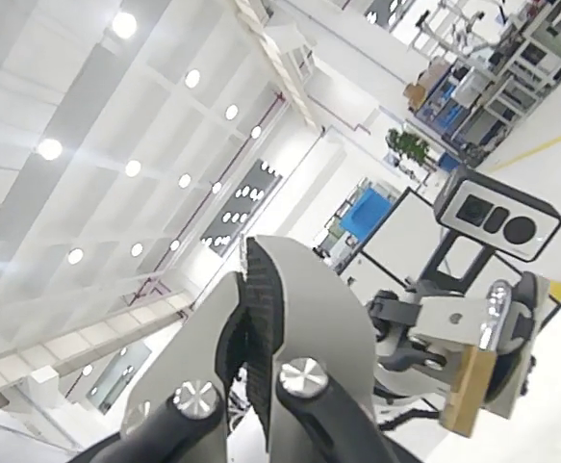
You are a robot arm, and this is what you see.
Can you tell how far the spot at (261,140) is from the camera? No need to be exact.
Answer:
About 7.1 meters
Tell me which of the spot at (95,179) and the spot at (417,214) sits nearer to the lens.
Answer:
The spot at (417,214)
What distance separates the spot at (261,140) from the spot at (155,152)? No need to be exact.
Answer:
About 2.0 meters
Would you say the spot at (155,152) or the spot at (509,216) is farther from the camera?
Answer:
The spot at (155,152)
